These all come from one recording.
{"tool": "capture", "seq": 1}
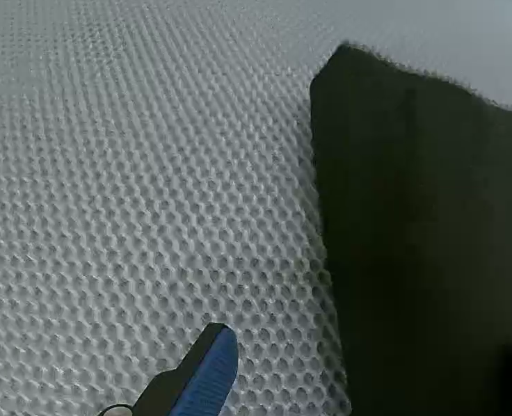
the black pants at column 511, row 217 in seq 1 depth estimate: 13.6 centimeters
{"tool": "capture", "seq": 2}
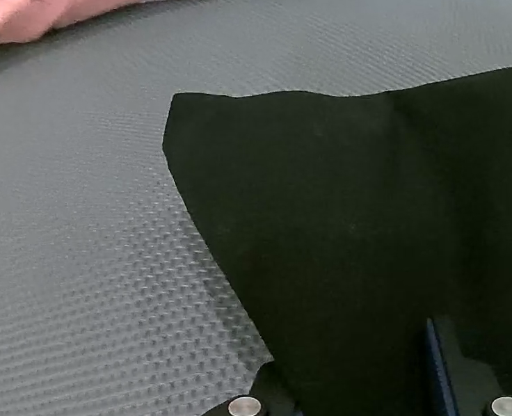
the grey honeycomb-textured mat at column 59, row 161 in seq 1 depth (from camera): 16.6 centimeters
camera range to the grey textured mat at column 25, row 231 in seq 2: 24.0 centimeters
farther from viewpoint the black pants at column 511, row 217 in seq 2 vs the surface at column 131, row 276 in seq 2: the surface at column 131, row 276 in seq 2
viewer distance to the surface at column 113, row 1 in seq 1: 22.1 centimeters
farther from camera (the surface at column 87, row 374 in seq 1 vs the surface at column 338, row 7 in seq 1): the surface at column 338, row 7 in seq 1
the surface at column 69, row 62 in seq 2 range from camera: 34.6 centimeters
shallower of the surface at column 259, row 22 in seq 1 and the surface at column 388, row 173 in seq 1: the surface at column 388, row 173 in seq 1
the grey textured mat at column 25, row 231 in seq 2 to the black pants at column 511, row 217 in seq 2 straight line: 25.9 centimeters
